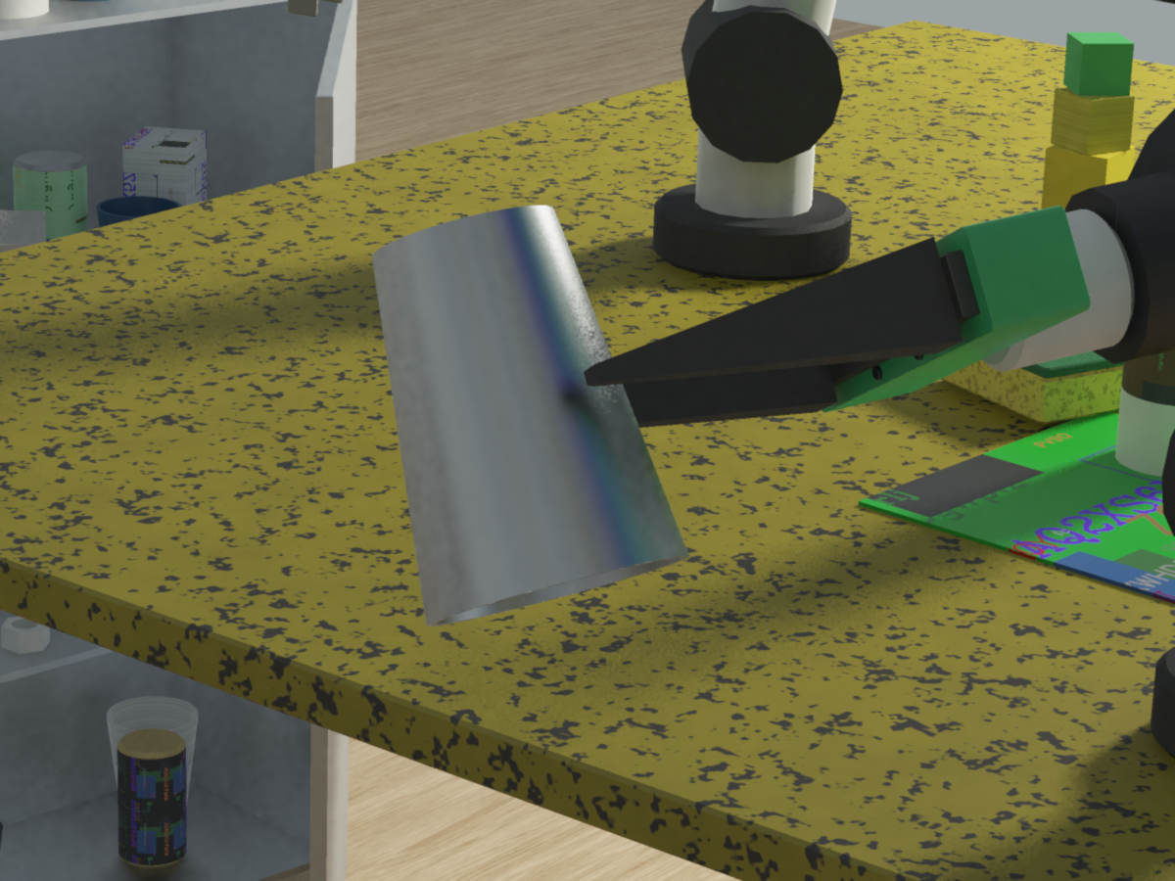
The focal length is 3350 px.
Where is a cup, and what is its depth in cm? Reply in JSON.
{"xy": [511, 421], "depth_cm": 99.2}
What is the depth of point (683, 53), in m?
2.17
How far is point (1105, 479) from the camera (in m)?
1.78
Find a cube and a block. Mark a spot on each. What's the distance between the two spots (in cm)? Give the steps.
Cube: at (1092, 122), depth ≈ 217.8 cm
Block: at (1098, 64), depth ≈ 217.8 cm
Difference across the image ≈ 3.8 cm
Depth difference = 217.8 - 217.8 = 0.0 cm
Straight-line distance = √(difference across the image² + depth difference²) = √(3.8² + 0.0²) = 3.8 cm
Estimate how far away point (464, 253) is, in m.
1.00
